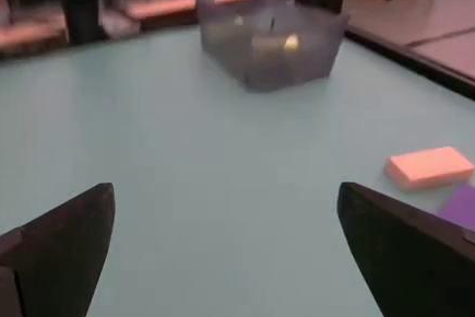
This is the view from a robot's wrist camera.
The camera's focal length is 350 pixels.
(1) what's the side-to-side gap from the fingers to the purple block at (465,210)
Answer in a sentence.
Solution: The side offset from the fingertips to the purple block at (465,210) works out to 188 mm right.
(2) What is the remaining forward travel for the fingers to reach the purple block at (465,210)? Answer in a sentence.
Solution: The gripper's remaining advance to be level with the purple block at (465,210) is 122 mm.
